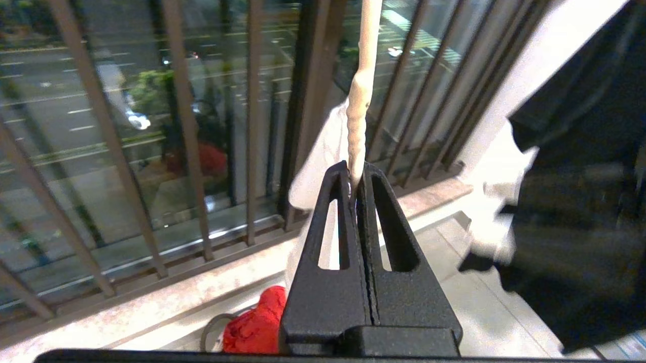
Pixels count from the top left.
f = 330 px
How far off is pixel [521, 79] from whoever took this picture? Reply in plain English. In camera coordinates, pixel [521, 79] has a depth of 1150mm.
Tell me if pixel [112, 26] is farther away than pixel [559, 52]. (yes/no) no
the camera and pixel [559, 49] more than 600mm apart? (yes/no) yes
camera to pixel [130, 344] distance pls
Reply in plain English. Looking through the camera, pixel [130, 344] is about 908mm away.
